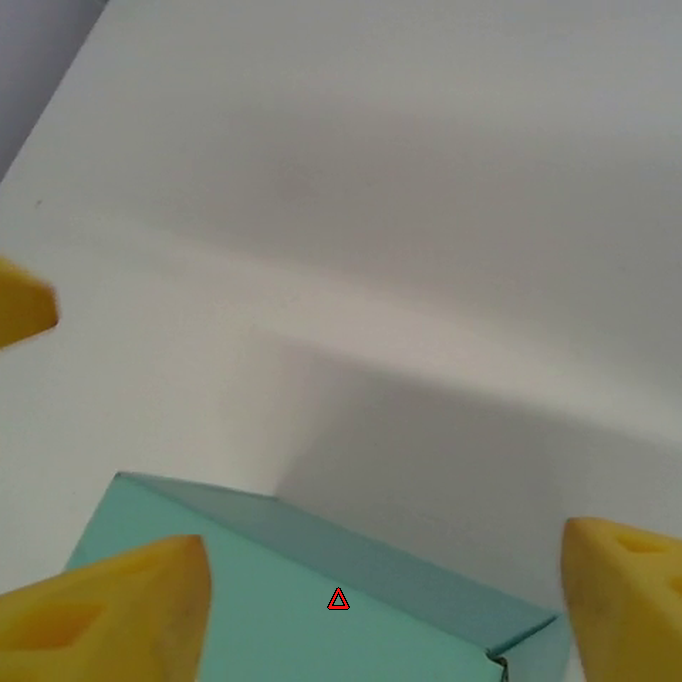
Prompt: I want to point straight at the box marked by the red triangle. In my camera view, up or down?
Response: down

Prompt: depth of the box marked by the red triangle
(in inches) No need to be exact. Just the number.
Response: 6

